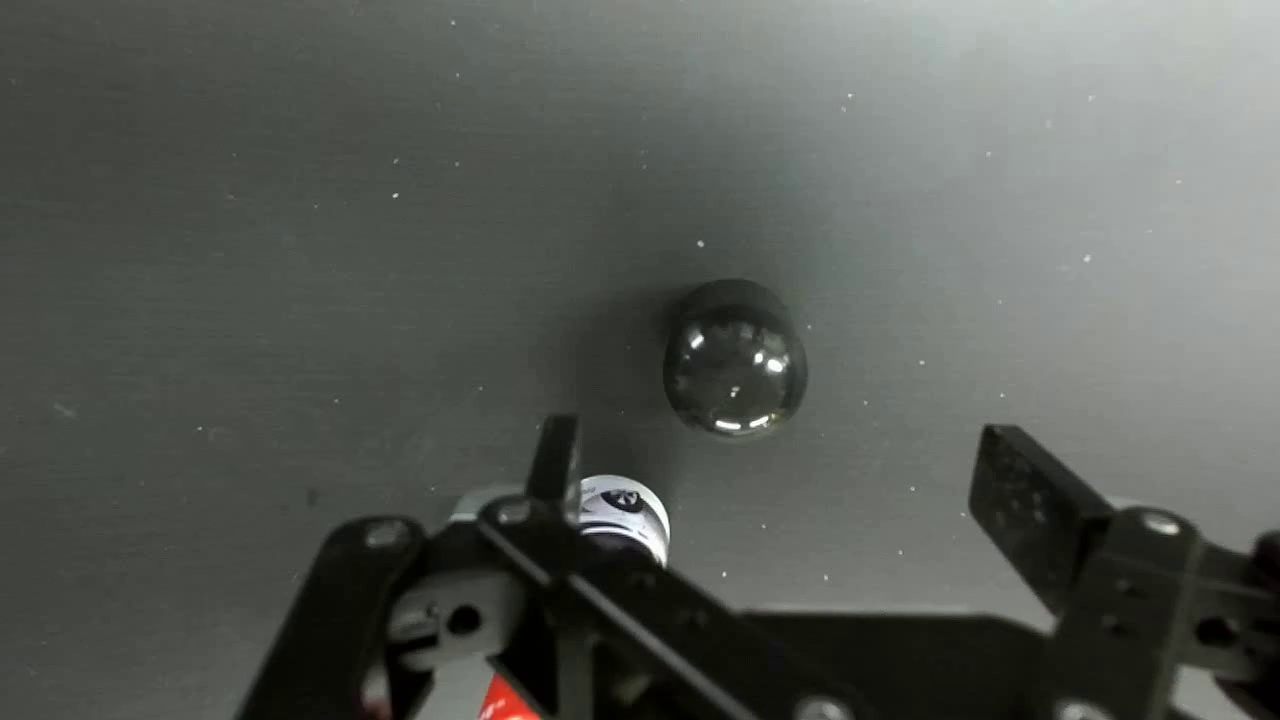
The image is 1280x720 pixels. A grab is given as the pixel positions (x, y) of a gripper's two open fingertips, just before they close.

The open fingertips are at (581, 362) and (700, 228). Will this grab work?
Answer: No

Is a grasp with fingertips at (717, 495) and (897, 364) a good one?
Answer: No

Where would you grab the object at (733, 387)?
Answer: [[640, 363], [828, 342]]

